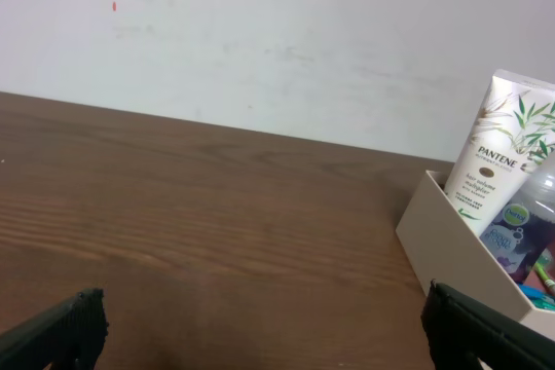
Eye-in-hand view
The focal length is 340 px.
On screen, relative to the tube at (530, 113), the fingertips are lower.
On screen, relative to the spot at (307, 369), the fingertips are higher.
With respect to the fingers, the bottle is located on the right.
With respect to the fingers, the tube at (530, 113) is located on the right.
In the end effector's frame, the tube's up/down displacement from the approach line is 0.4 cm up.
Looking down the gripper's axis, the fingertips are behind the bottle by 21.3 cm.
